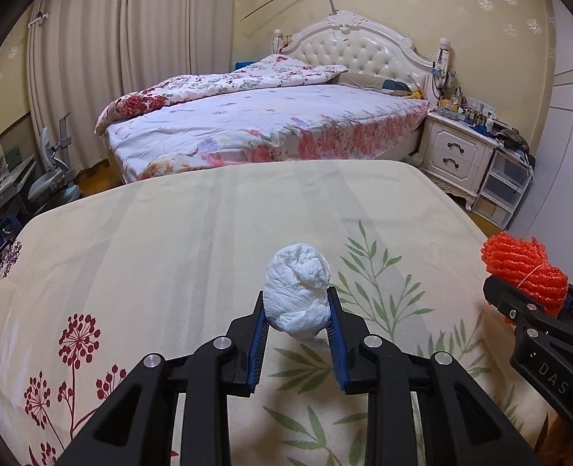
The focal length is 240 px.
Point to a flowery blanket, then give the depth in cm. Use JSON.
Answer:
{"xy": [224, 84], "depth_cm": 105.0}

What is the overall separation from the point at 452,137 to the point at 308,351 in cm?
165.8

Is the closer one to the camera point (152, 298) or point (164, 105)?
point (152, 298)

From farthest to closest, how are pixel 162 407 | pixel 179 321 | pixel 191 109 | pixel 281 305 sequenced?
pixel 191 109 → pixel 179 321 → pixel 281 305 → pixel 162 407

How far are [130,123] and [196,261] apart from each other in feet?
3.061

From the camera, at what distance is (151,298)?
16.4 cm

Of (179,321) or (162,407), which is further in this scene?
(179,321)

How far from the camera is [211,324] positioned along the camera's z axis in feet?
0.494

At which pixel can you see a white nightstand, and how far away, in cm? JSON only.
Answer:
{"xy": [457, 156], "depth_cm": 121.7}

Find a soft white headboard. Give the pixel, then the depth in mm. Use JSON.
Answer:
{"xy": [355, 53], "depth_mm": 1601}

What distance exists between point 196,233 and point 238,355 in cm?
17.0

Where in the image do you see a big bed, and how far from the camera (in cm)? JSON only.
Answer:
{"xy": [267, 134], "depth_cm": 50.9}

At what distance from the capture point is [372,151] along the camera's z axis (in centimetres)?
85.9

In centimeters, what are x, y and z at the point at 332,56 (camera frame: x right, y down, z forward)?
(41.5, -167.3, 174.9)

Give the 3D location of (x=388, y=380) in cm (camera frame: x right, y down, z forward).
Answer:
(2.9, 4.3, 5.4)

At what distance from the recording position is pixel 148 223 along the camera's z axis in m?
0.234

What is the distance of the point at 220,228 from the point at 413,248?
0.189 m

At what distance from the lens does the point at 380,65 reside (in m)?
1.521

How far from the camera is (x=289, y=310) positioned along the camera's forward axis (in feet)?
0.303

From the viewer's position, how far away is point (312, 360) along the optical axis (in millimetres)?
132

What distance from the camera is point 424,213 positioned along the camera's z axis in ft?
0.800
